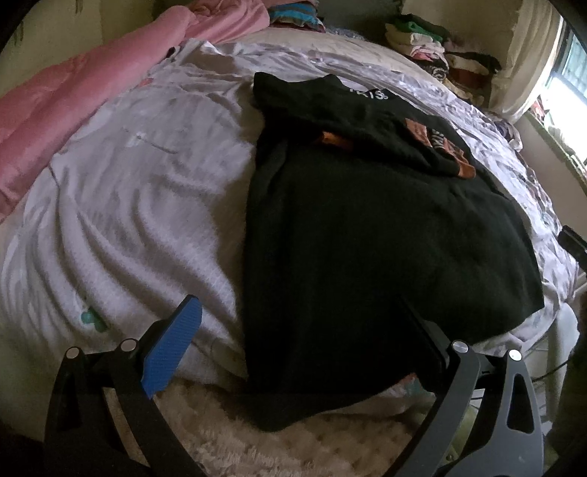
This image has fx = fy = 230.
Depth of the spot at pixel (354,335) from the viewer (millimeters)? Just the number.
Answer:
137
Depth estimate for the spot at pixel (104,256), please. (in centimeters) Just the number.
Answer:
13
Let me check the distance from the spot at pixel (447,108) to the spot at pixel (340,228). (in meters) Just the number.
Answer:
0.65
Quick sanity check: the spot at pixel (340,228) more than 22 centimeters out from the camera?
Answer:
no
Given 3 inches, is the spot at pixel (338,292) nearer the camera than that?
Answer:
no
